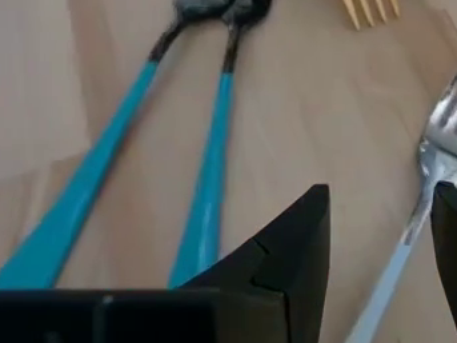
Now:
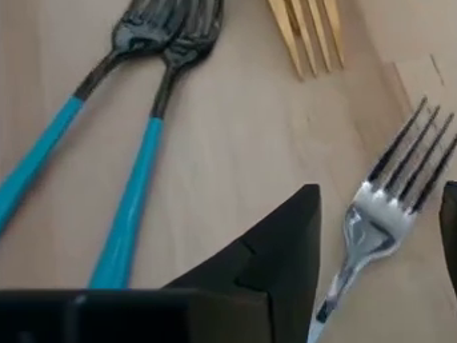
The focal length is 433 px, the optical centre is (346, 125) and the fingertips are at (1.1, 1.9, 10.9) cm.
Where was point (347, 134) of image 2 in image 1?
[408, 77]
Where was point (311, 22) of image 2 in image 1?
out of view
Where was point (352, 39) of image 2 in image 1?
out of view
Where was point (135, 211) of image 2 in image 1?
[218, 163]
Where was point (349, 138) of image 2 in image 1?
[411, 80]
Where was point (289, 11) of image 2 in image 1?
out of view
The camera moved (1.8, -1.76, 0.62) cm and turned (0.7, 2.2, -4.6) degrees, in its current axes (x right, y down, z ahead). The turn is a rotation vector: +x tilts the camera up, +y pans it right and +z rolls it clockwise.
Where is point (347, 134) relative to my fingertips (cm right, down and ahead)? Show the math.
In image 1: (408, 77)
Lens distortion: small
Without the rotation = (408, 77) rotated by (-0.7, -2.2, 4.6) degrees = (394, 87)
Disparity in x = 394 − 347 = 47 px
Pixels from centre = 394 − 346 = 48 px
Depth = (focal length × move right − pixels from centre × move ahead) / disparity = (433 × 1.8 − 48 × 0.62) / 47 = (779.4 − 29.76) / 47 = 749.64 / 47 = 15.9 cm
Right of the camera = (x − centre x) × depth / focal length = (347 − 346) × 15.9 / 433 = 0.0 cm
Down from the camera = (y − centre y) × depth / focal length = (134 − 125) × 15.9 / 433 = 0.3 cm
Offset = (right, down, depth) − fingertips = (0.0, 0.3, 15.9) − (1.1, 1.9, 10.9) = (-1.1, -1.6, 5.0) cm
Would closing now pinch that exact spot? no
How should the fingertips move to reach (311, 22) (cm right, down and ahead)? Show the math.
In image 1: out of view, so can't triangulate
Depth ≈ 16.6 cm
Right of the camera = (x − centre x) × depth / focal length = (311 − 346) × 16.6 / 433 = -1.3 cm
Down from the camera = (y − centre y) × depth / focal length = (22 − 125) × 16.6 / 433 = -3.9 cm
Offset = (right, down, depth) − fingertips = (-1.3, -3.9, 16.6) − (1.1, 1.9, 10.9) = (-2.4, -5.8, 5.7) cm
Would closing now pinch that exact spot? no
